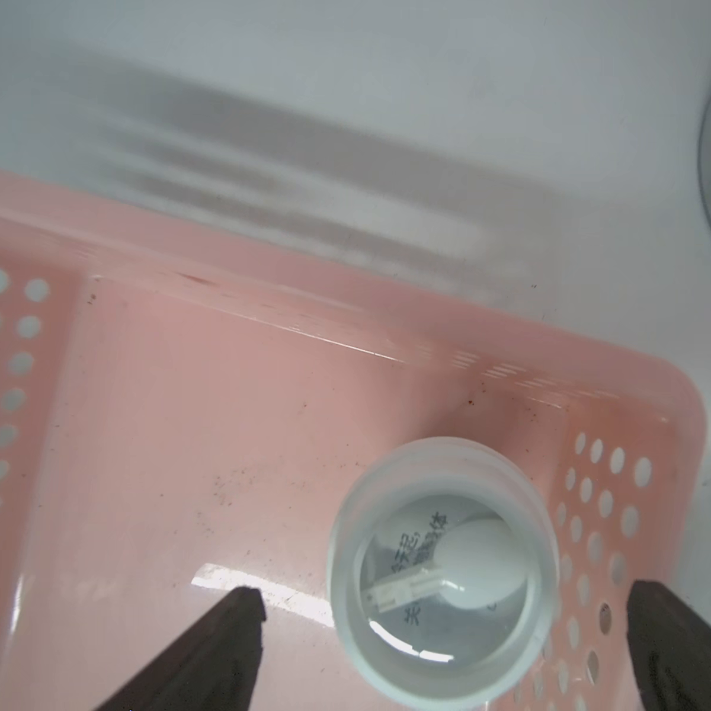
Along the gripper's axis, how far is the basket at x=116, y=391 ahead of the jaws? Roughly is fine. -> roughly 10 cm
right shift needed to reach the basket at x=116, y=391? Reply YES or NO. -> NO
